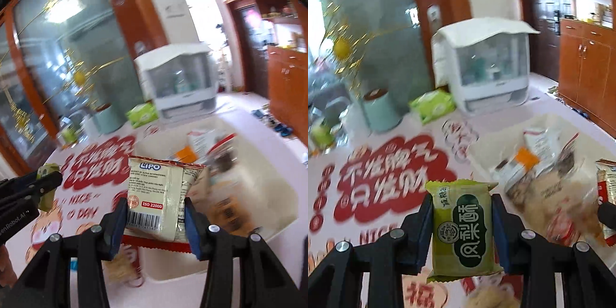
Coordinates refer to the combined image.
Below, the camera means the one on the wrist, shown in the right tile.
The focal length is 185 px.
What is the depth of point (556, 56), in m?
2.332
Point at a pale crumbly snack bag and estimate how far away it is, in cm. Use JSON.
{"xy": [491, 307], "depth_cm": 18.2}
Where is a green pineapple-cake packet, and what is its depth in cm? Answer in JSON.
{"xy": [464, 232], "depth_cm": 10.1}
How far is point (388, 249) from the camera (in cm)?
6.4
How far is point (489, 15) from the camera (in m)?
0.550
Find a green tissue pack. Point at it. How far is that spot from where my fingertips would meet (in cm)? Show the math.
Where the fingertips would meet: at (459, 201), depth: about 13.1 cm
Green tissue pack: at (434, 105), depth: about 59.0 cm
Ahead = object depth - fingertip depth = 59.0 - 13.1 = 45.9 cm
Right of the fingertips: about -8.3 cm
Down from the fingertips: about -18.9 cm
Distance = sqrt(ahead^2 + right^2 + down^2) = sqrt(45.9^2 + (-8.3)^2 + (-18.9)^2) = 50.3 cm
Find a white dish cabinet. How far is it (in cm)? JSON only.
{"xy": [485, 69], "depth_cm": 51.2}
